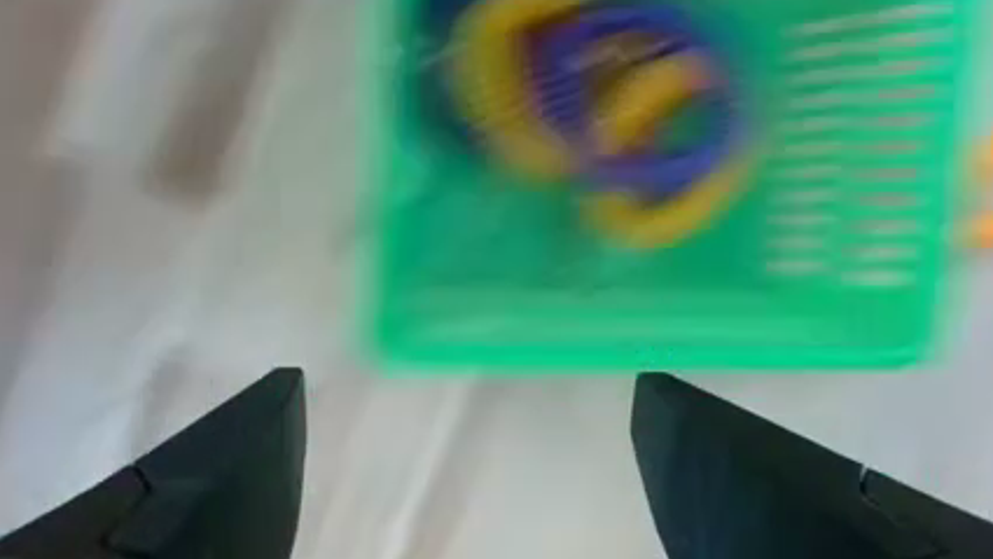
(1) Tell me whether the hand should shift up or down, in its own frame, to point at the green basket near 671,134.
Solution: up
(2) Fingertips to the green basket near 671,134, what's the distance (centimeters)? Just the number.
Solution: 11.9
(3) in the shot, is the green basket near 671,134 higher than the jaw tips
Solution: yes
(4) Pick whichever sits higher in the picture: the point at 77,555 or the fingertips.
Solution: the fingertips
